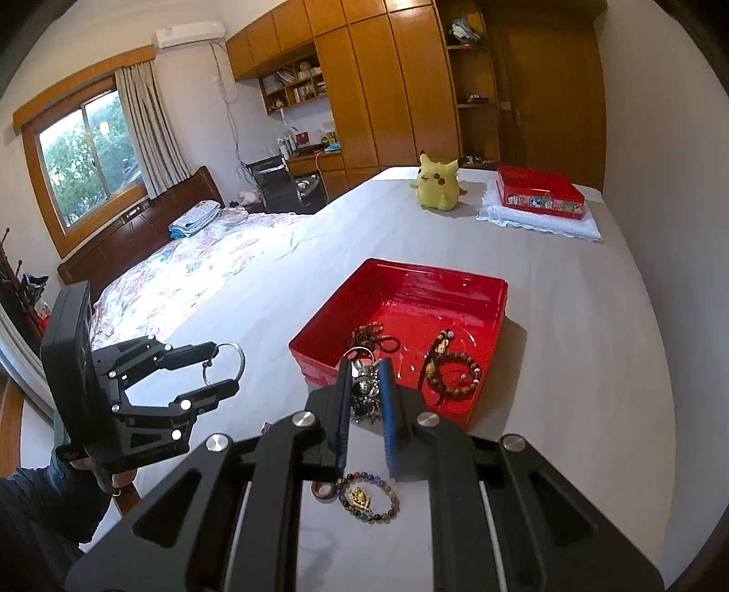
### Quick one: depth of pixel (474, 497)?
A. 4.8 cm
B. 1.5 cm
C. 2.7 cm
A. 4.8 cm

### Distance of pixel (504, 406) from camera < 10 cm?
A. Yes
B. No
B. No

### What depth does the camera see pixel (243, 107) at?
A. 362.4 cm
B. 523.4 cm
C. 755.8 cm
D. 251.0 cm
D. 251.0 cm

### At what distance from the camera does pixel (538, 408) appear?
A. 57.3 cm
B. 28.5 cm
B. 28.5 cm

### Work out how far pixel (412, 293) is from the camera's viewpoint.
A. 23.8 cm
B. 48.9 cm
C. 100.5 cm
B. 48.9 cm

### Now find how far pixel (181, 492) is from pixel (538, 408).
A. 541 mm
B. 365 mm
B. 365 mm

